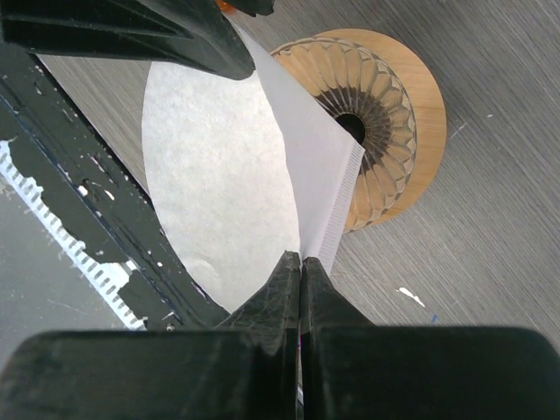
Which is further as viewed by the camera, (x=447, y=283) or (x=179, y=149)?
(x=447, y=283)

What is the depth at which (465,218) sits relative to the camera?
314mm

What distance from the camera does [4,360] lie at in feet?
1.739

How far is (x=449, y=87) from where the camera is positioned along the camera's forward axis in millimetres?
297

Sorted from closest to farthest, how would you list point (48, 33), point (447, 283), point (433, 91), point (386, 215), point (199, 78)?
point (48, 33) → point (199, 78) → point (433, 91) → point (386, 215) → point (447, 283)

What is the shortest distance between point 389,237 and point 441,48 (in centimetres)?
15.8

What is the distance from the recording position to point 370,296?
0.356 metres

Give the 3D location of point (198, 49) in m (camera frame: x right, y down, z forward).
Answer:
(-0.028, -0.056, 0.138)

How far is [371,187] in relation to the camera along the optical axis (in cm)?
23.8

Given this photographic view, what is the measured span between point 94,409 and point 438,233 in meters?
0.329

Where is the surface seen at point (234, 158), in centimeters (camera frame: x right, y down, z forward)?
(-1.8, -2.1, 16.1)

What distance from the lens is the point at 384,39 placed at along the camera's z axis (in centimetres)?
21.9

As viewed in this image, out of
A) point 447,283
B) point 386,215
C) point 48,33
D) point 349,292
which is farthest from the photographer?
point 349,292

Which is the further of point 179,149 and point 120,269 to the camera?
point 120,269

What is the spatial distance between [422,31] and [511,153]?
0.118 m

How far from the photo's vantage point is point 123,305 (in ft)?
1.469

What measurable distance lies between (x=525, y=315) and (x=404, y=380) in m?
0.356

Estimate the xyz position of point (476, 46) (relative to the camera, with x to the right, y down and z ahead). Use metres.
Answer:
(0.149, -0.124, 0.285)

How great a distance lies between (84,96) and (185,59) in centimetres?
31.0

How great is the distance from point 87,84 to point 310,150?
0.327 metres

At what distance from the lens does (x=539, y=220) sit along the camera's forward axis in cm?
29.6

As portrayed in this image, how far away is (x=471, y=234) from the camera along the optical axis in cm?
31.5

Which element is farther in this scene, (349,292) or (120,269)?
(120,269)
